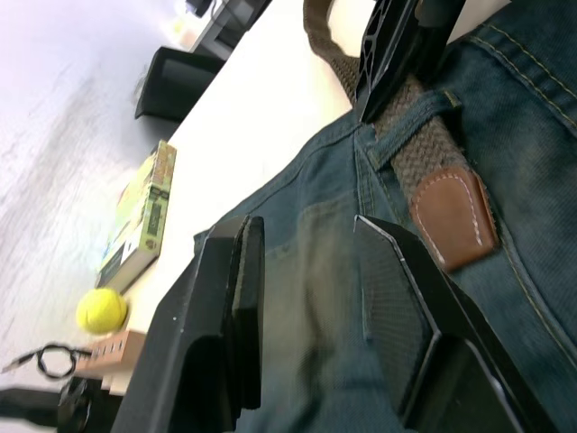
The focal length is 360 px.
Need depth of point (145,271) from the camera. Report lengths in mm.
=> approx. 530mm
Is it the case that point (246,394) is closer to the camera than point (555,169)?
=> yep
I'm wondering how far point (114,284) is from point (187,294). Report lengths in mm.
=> approx. 550mm
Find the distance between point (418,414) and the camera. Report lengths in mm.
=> approx. 67mm
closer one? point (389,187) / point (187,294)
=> point (187,294)
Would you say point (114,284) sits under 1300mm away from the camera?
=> yep
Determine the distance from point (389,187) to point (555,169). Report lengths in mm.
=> approx. 78mm
